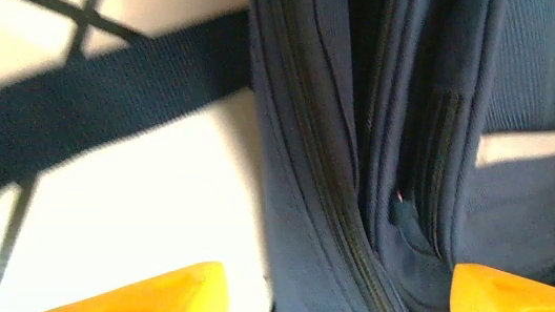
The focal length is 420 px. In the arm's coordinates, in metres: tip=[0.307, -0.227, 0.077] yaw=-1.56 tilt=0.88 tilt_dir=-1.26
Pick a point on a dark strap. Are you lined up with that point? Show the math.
Dark strap: at (116, 91)
Where the gripper would land if lowered vertically: (187, 205)
Gap right in the image ≈ -0.020 m
Gap up in the image ≈ 0.039 m
Image right, in the arm's axes = (cos(yaw), sin(yaw)) = (cos(-1.56), sin(-1.56)) = (0.011, -1.000)
Image up, in the arm's axes = (-sin(yaw), cos(yaw)) = (1.000, 0.011)
Move = gap right × image right + gap up × image up = -0.020 × (0.011, -1.000) + 0.039 × (1.000, 0.011) = (0.039, 0.020) m
Target = tip + move = (0.307, -0.227) + (0.039, 0.020) = (0.346, -0.207) m
Length of the move = √(0.039² + 0.020²) = 0.044 m
Lined up (within 0.02 m)? 0.044 ≥ 0.02, so no
